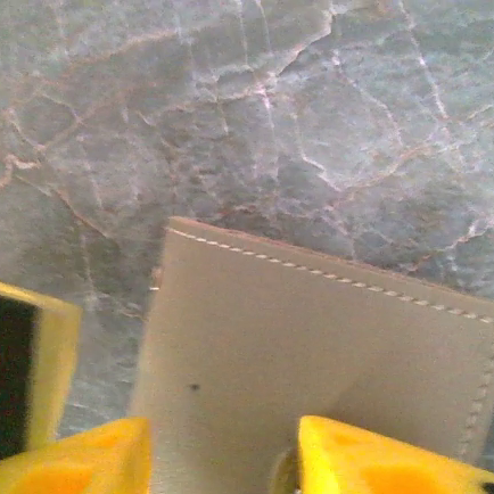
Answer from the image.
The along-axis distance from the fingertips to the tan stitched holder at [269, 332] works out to 1.4 centimeters.
